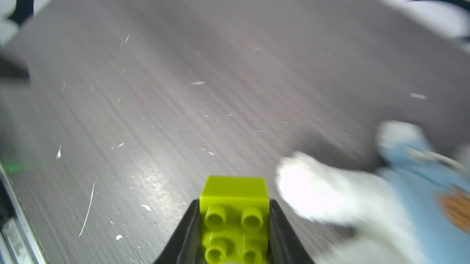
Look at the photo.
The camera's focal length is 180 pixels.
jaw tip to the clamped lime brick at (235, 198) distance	0.8 inches
